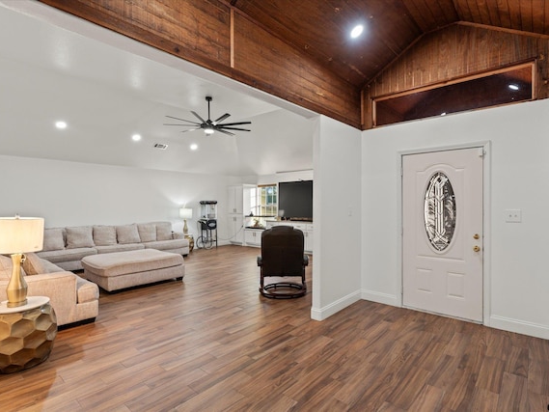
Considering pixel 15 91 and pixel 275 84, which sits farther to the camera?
pixel 15 91

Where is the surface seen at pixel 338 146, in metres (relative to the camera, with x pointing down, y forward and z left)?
(-0.79, 3.90, -0.85)

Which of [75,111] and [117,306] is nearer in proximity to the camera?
[117,306]

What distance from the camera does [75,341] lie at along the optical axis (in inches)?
128

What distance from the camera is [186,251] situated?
811cm

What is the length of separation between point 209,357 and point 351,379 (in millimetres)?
1298

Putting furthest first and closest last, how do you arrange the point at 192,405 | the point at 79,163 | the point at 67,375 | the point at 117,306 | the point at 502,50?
the point at 79,163, the point at 117,306, the point at 502,50, the point at 67,375, the point at 192,405

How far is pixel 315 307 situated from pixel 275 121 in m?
4.94

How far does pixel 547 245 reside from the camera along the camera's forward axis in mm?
2941

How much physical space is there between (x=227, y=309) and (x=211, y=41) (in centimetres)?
321

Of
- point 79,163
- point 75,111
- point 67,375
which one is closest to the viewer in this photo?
point 67,375

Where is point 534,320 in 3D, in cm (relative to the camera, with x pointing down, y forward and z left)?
(122, 303, -275)

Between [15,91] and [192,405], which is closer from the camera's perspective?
[192,405]

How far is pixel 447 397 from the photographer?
2159 millimetres

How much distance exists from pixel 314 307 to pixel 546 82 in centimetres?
351

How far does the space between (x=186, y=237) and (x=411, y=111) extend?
6.91 metres

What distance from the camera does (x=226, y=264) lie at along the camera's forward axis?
23.3 ft

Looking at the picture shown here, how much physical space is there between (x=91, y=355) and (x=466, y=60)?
517 centimetres

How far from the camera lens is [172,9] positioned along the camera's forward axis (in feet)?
7.12

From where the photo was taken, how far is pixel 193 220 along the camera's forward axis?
9704 millimetres

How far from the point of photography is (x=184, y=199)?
9438mm

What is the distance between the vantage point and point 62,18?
1.74 m

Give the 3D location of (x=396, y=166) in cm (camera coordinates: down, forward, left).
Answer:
(-54, 402, -168)
